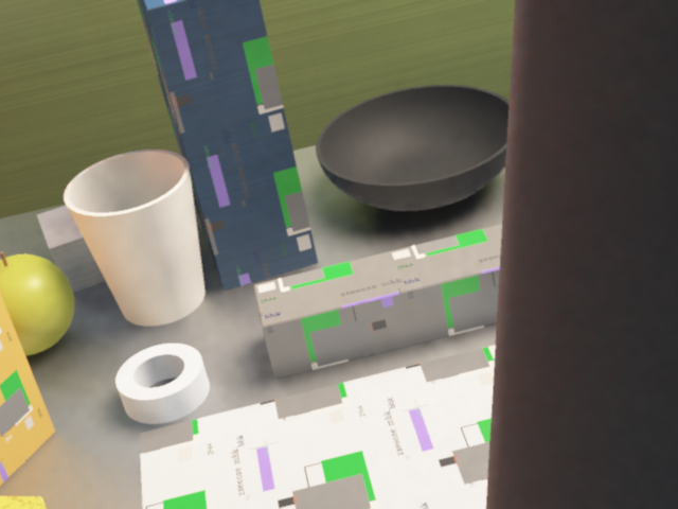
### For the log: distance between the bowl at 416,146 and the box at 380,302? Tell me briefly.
roughly 24.5 cm

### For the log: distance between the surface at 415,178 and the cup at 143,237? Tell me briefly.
roughly 23.3 cm

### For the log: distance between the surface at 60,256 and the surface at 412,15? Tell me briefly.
roughly 47.8 cm

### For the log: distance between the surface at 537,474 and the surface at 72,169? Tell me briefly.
roughly 98.9 cm

